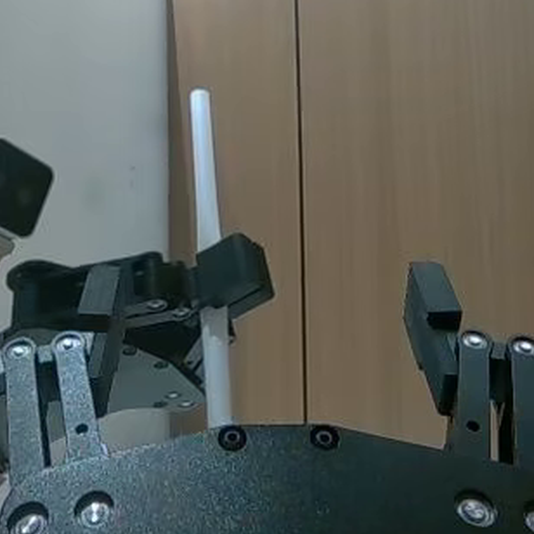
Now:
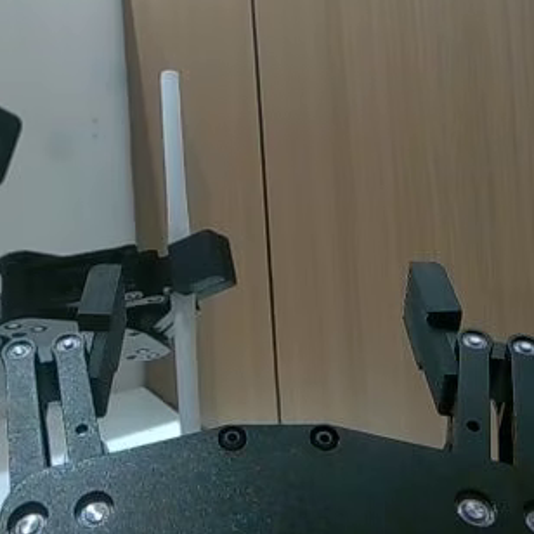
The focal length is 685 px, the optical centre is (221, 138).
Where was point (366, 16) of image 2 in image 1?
[418, 76]
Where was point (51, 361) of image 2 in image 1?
on the gripper
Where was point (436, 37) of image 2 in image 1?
[494, 102]
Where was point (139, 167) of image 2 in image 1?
[176, 217]
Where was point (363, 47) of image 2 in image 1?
[413, 109]
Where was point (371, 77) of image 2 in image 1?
[421, 141]
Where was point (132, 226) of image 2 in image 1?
hidden
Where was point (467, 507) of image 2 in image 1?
on the gripper
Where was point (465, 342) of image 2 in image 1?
on the gripper
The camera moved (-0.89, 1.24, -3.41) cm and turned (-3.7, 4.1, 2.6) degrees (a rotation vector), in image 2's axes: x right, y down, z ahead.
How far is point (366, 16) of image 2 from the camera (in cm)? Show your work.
Match in image 1: (418, 76)
Lens distortion: small
Corrected for the turn = (418, 76) rotated by (3.7, -4.1, -2.6) degrees = (363, 25)
Parallax in y = 25 - 16 = 9 px, too small to triangulate
Estimated depth ≈ 52.7 cm
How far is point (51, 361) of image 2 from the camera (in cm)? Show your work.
Match in image 1: it moves with the camera, so can't triangulate
Estimated depth ≈ 14.4 cm
